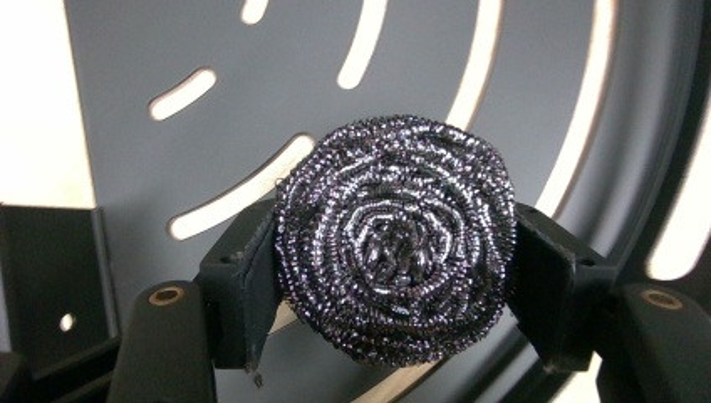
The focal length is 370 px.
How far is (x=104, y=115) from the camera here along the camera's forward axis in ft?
0.41

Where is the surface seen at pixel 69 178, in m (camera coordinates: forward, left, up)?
(0.124, 0.099, 0.008)

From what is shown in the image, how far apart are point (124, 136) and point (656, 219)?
185 mm

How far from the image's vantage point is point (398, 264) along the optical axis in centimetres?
7.9

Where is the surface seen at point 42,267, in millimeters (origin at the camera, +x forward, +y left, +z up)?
(97, 84, -18)

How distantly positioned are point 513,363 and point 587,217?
56mm

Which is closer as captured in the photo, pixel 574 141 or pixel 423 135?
pixel 423 135

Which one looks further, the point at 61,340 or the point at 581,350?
the point at 61,340

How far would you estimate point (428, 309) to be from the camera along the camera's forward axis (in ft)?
0.26

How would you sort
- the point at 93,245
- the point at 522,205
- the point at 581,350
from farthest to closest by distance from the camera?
1. the point at 93,245
2. the point at 522,205
3. the point at 581,350

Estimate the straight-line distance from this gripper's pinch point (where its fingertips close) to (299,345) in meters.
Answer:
0.05

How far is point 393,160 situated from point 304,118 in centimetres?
5.6

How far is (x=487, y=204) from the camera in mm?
80

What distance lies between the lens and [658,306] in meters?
0.06

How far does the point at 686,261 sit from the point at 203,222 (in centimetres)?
16.6

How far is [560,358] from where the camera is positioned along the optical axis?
73mm

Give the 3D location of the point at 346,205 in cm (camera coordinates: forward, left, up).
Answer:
(8.0, 0.2, -0.1)

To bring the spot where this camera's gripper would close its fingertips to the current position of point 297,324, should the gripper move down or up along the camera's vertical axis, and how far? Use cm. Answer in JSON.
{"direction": "down", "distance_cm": 3.4}

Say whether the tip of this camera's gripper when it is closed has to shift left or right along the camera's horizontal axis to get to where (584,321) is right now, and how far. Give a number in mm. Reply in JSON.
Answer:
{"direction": "right", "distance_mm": 35}

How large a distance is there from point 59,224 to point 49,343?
0.108 feet

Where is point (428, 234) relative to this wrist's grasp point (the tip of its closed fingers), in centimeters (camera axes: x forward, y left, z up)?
(-3.4, -0.6, 0.0)

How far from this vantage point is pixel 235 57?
127 mm

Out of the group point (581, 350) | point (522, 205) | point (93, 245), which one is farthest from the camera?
point (93, 245)

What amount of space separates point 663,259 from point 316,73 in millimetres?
136

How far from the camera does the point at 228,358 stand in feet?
0.23

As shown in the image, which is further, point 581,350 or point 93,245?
point 93,245

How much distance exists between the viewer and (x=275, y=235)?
85 millimetres
